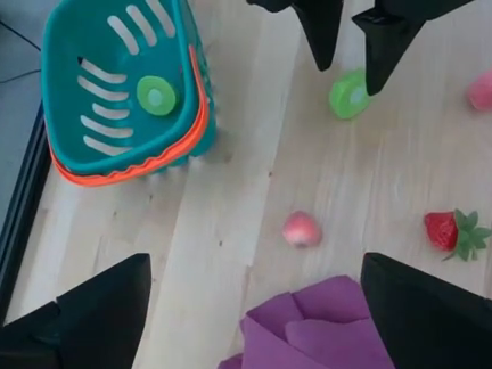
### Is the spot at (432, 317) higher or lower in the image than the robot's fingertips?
lower

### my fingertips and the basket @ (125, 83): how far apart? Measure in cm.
41.2 centimetres

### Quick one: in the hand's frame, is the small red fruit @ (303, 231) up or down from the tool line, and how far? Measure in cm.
down: 7.3 centimetres

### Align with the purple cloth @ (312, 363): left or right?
right

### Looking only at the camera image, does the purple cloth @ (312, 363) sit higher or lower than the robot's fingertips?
lower

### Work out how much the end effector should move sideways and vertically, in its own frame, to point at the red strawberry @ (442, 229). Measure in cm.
right: 15.3 centimetres, down: 5.4 centimetres

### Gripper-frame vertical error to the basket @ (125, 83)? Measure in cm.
up: 4.5 centimetres

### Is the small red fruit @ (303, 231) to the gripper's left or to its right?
right

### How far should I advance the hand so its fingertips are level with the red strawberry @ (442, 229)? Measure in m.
0.160 metres

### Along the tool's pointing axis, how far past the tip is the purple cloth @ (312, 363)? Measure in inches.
4.1 inches

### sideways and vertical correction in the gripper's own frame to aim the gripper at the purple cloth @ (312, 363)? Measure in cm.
right: 4.9 centimetres, down: 13.1 centimetres

